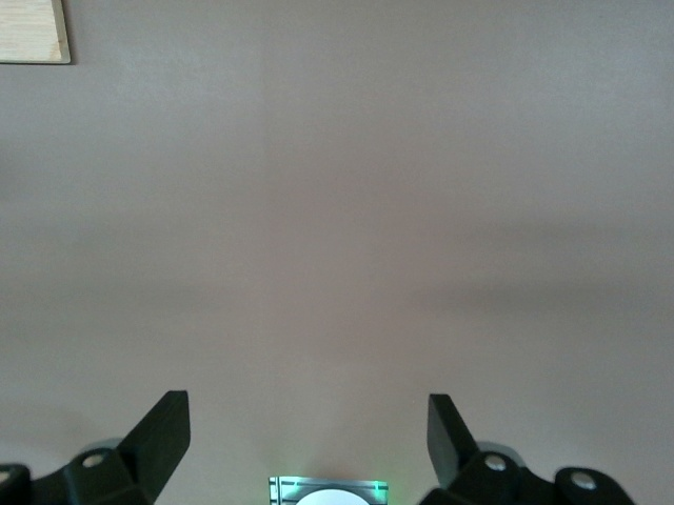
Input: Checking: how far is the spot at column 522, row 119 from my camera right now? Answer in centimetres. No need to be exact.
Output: 48 centimetres
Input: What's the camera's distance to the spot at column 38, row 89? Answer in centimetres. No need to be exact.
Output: 50 centimetres
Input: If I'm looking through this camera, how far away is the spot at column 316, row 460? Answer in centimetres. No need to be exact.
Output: 65 centimetres
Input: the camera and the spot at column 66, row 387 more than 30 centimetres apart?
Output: yes
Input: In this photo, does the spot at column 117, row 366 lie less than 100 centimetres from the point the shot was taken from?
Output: yes
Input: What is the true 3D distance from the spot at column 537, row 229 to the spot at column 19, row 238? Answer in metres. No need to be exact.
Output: 0.70 metres
